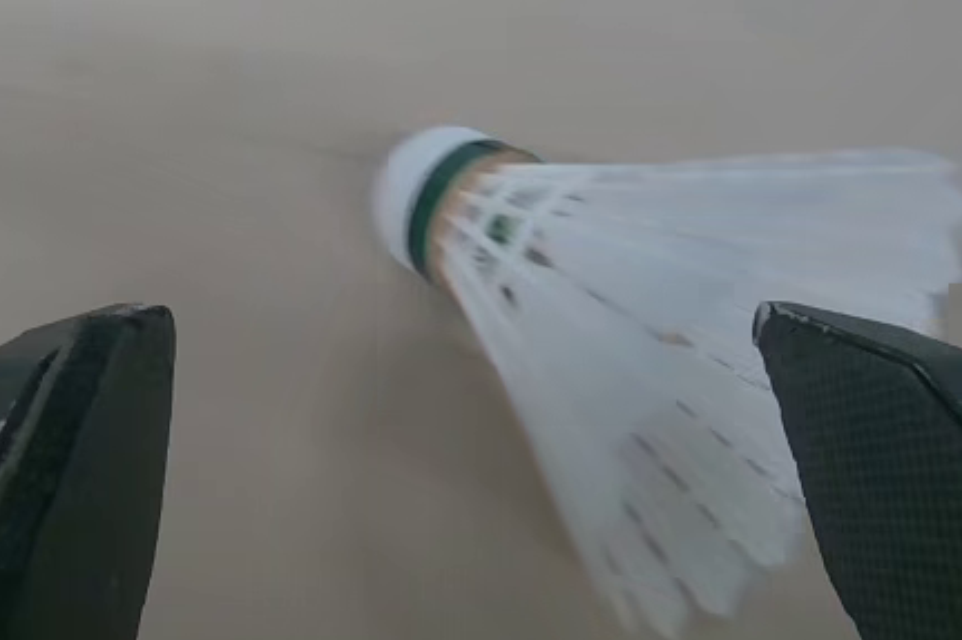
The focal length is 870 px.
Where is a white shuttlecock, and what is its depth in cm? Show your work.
Position in the image: (608, 286)
Edge pixels: (651, 624), (674, 165)
Size in the image = √((674 - 651)² + (624 - 165)²) = 460 px
True size ≈ 6.4 cm
Depth = focal length × true size / size in the image = 870 × 6.4 / 460 = 12.1 cm
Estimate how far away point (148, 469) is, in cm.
8.6
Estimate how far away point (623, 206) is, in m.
0.12
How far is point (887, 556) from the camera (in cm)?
7.5
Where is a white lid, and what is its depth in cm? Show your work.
Position in the image: (409, 163)
Edge pixels: (382, 239), (450, 126)
Size in the image = √((450 - 382)² + (239 - 126)²) = 132 px
True size ≈ 2.2 cm
Depth = focal length × true size / size in the image = 870 × 2.2 / 132 = 14.5 cm
